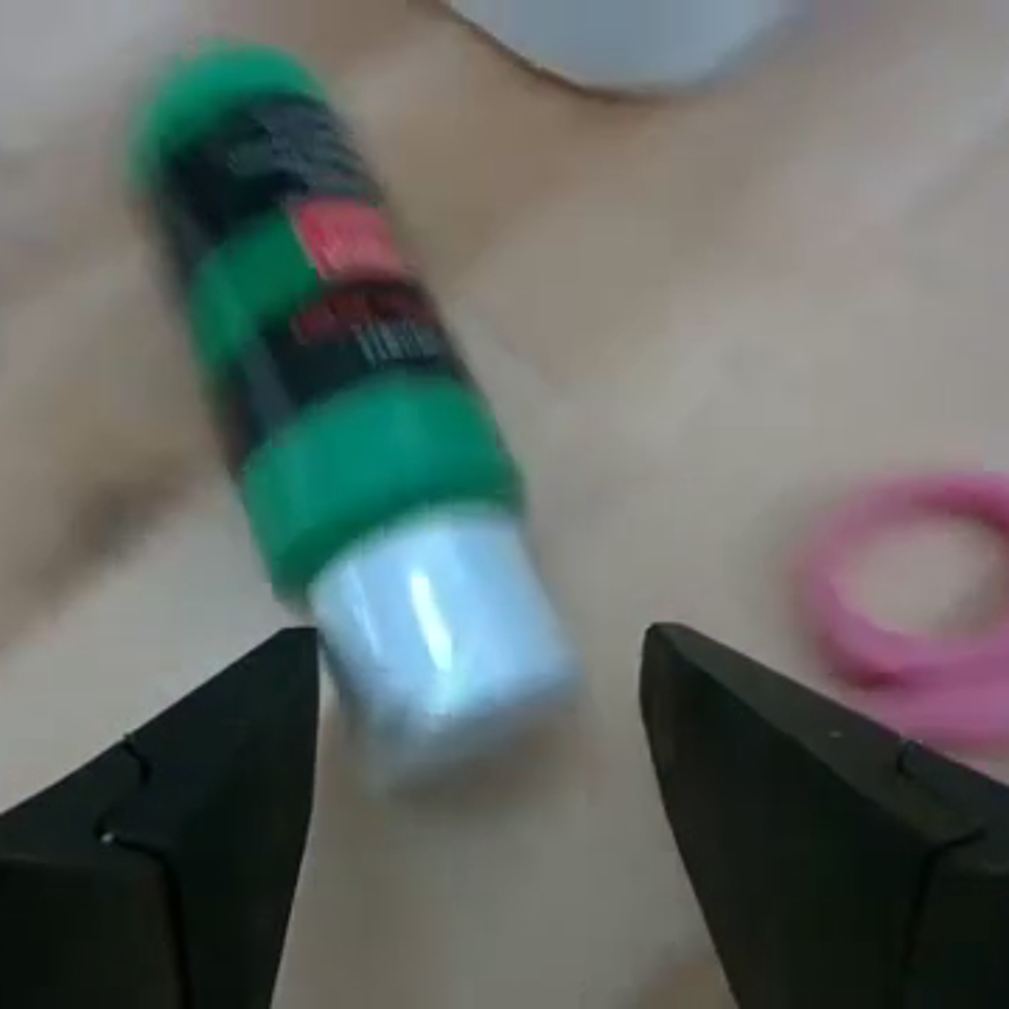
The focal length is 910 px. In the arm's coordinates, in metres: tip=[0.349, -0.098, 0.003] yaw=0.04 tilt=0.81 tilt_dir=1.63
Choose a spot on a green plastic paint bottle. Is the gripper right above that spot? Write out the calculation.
Green plastic paint bottle: at (323, 379)
Where the gripper would land: (496, 671)
Error right in the image: about -0.020 m
Error up in the image: about 0.027 m
Image right, in the arm's axes = (cos(yaw), sin(yaw)) = (cos(0.04), sin(0.04)) = (0.999, 0.040)
Image up, in the arm's axes = (-sin(yaw), cos(yaw)) = (-0.040, 0.999)
Move = error right * image right + error up * image up = -0.020 * (0.999, 0.040) + 0.027 * (-0.040, 0.999) = (-0.021, 0.026) m
New position = tip + move = (0.349, -0.098) + (-0.021, 0.026) = (0.328, -0.072) m
Length of the move = sqrt((-0.021)^2 + 0.026^2) = 0.033 m
Lined up (within 0.02 m)? 0.033 >= 0.02, so no
